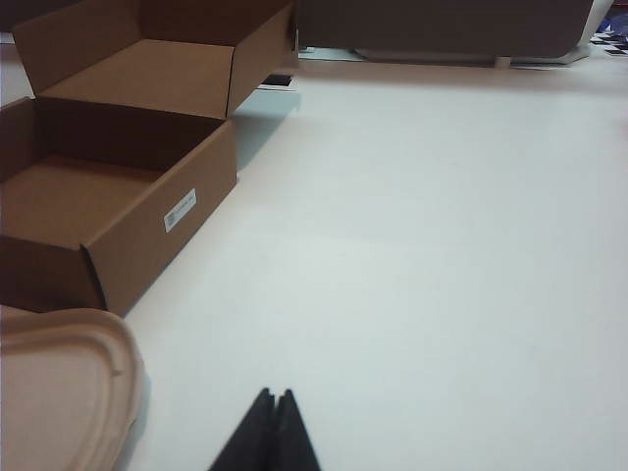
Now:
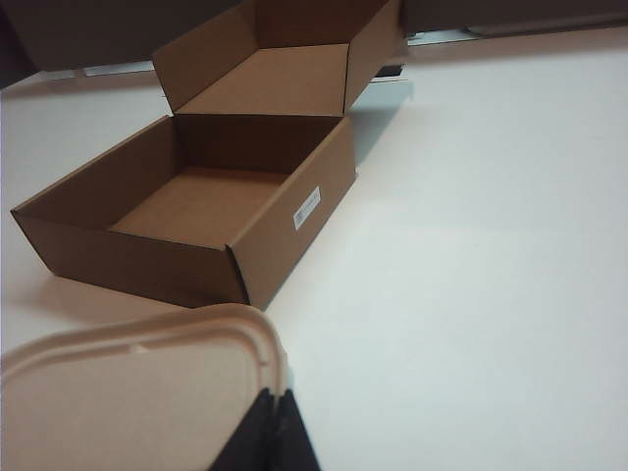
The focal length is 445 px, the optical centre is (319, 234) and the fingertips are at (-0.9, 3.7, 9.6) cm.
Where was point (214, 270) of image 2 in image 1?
[66, 271]
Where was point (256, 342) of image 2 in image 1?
[110, 349]
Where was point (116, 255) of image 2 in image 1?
out of view
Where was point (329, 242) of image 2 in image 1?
[203, 246]
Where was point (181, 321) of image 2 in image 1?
[25, 327]
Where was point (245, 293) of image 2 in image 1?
[102, 298]
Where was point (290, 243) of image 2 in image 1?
[160, 245]
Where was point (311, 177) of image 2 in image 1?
[186, 178]
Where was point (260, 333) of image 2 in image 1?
[115, 340]
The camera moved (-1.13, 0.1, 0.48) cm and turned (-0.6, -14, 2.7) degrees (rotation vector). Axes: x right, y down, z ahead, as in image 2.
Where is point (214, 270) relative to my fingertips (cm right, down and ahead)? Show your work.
In image 1: (66, 271)
Lens distortion: small, but there's too little parallax to triangulate reliably
Depth by eye ≈ 27.3 cm
Right of the camera = (x - centre x) × depth / focal length = (214 - 319) × 27.3 / 445 = -6.4 cm
Down from the camera = (y - centre y) × depth / focal length = (270 - 234) × 27.3 / 445 = 2.2 cm
From the fingertips = (right, down, depth) - fingertips = (-6.4, 2.2, 27.3) - (-0.9, 3.7, 9.6) = (-5.5, -1.5, 17.7) cm
If I closed now, would that point be between the fingertips? no
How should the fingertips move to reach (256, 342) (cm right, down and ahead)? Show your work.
In image 1: (110, 349)
Lens distortion: small, but there's too little parallax to triangulate reliably
Depth by eye ≈ 26.7 cm
Right of the camera = (x - centre x) × depth / focal length = (256 - 319) × 26.7 / 445 = -3.8 cm
Down from the camera = (y - centre y) × depth / focal length = (342 - 234) × 26.7 / 445 = 6.5 cm
From the fingertips = (right, down, depth) - fingertips = (-3.8, 6.5, 26.7) - (-0.9, 3.7, 9.6) = (-2.9, 2.8, 17.1) cm
If I closed now, would that point be between the fingertips? no
